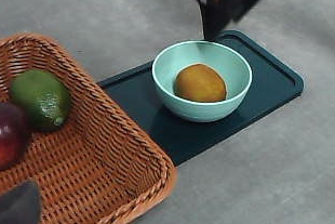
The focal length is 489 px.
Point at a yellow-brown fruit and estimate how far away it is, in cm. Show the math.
Location: (201, 83)
Opposite edges: (175, 83), (224, 83)
Size in pixels = 224 - 175 = 49 px
True size: about 6.0 cm
Depth = focal length * true size / size in pixels = 489 * 6.0 / 49 = 59.9 cm
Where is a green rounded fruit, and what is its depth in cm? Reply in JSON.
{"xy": [41, 100], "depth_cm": 52.1}
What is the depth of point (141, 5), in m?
0.791
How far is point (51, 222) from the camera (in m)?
0.467
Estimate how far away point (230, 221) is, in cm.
50.1
